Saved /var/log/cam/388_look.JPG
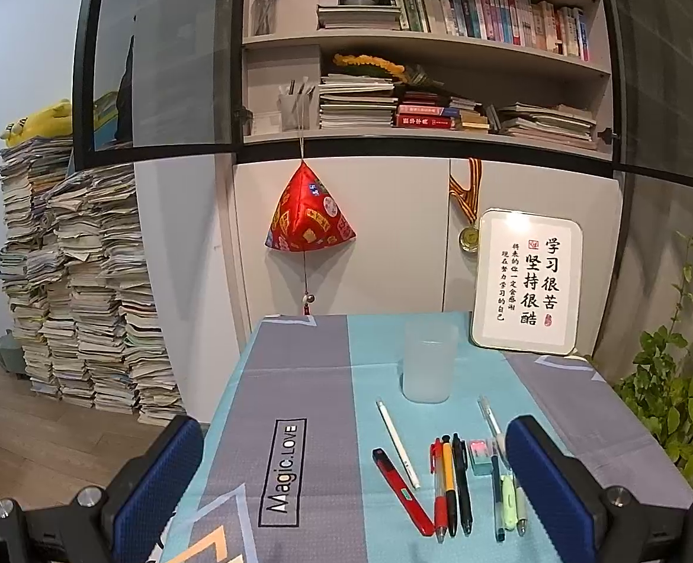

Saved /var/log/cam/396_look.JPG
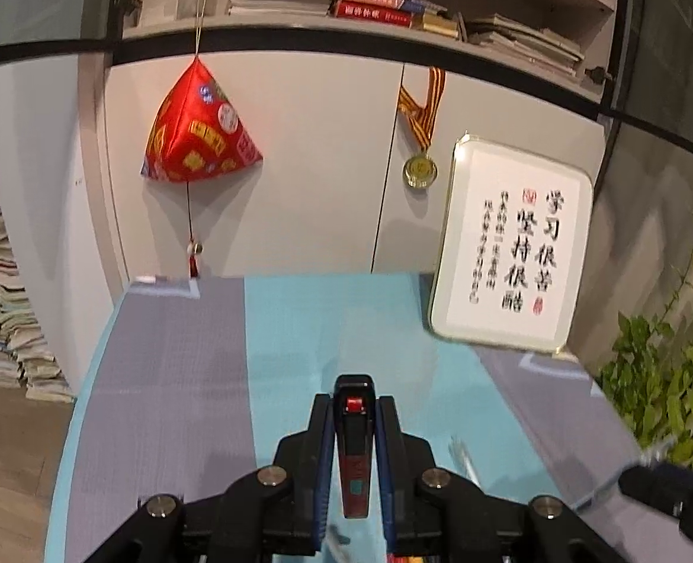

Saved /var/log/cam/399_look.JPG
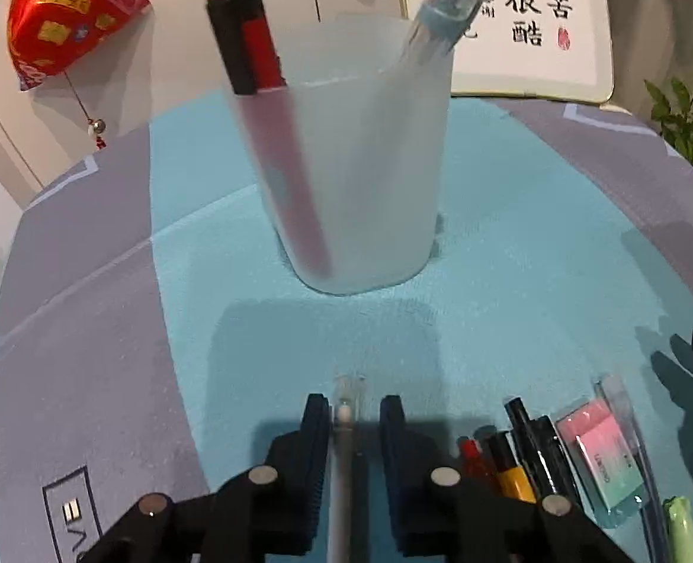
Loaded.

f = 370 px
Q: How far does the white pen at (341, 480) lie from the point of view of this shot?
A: 109 mm.
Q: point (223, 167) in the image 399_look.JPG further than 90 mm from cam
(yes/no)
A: Yes.
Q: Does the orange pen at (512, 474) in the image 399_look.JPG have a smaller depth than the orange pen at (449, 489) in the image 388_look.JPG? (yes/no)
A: Yes.
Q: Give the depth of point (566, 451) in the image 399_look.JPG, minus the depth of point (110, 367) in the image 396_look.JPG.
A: -211 mm.
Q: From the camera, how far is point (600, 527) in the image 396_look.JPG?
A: 204 mm.
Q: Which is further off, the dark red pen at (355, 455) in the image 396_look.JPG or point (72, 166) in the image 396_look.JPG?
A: Point (72, 166) in the image 396_look.JPG.
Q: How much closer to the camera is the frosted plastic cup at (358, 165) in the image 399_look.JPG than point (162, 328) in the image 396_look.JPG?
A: 273 mm.
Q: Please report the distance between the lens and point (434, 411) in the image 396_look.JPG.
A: 319 mm.
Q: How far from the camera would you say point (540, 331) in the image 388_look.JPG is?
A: 545 mm.
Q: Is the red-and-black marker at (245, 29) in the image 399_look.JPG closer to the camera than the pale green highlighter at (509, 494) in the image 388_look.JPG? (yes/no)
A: Yes.
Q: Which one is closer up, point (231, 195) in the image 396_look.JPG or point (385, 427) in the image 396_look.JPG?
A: Point (385, 427) in the image 396_look.JPG.
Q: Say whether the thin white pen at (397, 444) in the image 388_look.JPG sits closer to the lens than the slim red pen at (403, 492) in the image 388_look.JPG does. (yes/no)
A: No.
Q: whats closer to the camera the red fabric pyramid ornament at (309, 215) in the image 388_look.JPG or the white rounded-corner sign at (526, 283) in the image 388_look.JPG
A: The white rounded-corner sign.
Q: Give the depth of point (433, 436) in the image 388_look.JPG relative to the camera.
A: 391 mm.
